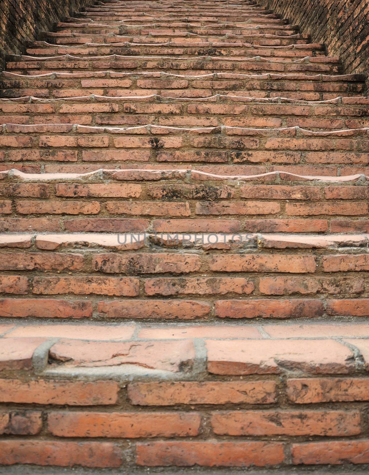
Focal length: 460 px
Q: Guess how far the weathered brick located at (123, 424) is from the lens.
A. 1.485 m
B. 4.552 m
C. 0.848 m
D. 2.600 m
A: C. 0.848 m
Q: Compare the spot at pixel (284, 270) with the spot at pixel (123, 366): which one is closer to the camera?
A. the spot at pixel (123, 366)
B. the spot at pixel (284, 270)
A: A. the spot at pixel (123, 366)
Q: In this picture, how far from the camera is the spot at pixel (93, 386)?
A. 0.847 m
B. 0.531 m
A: A. 0.847 m
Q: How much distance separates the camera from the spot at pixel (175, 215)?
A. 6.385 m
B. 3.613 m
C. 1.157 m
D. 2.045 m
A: C. 1.157 m
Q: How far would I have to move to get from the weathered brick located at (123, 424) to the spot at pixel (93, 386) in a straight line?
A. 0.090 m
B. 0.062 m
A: A. 0.090 m
